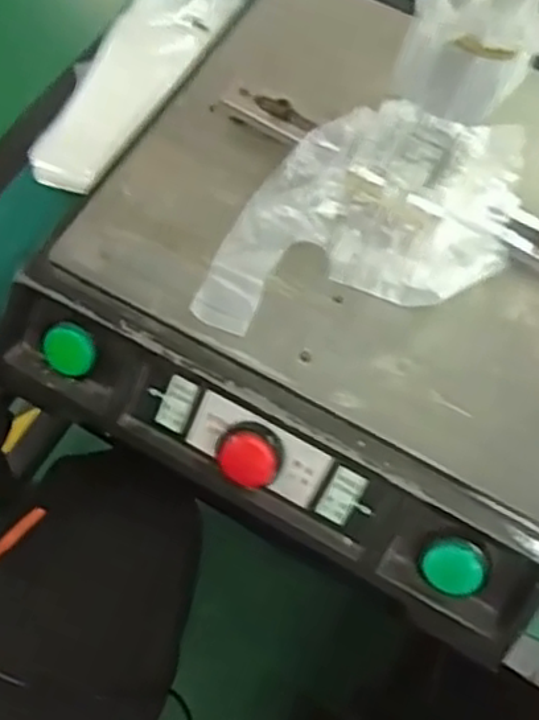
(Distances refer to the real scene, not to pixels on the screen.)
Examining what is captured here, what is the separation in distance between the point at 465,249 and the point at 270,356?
149 millimetres

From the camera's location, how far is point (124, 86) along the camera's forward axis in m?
0.69

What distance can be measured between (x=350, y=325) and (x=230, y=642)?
0.68m

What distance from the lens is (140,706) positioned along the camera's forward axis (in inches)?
23.78

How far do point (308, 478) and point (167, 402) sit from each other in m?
0.10

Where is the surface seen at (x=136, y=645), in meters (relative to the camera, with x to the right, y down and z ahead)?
(-0.100, 0.212, 0.616)

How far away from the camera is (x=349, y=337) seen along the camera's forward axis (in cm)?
54.5

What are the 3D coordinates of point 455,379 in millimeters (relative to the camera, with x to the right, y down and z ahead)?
(113, 12, 536)

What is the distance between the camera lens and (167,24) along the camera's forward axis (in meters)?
0.70

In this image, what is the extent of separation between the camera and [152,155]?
0.59 metres

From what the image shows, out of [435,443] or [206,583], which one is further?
[206,583]

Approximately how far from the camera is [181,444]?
22.03 inches

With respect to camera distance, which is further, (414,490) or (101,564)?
(101,564)

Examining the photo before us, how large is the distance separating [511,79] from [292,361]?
0.20 metres

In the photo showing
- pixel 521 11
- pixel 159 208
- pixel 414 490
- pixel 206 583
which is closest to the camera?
pixel 521 11

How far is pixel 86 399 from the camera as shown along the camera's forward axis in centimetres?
57.4

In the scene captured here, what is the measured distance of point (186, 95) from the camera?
621 mm

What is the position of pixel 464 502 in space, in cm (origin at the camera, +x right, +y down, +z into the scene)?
(11.4, 8.5, 51.3)

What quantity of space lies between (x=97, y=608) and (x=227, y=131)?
0.36 m

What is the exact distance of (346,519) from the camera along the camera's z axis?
0.54 m

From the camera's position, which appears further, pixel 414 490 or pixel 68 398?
pixel 68 398

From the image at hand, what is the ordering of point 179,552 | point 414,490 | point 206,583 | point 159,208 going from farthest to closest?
point 206,583 → point 179,552 → point 159,208 → point 414,490

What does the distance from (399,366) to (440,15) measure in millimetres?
210
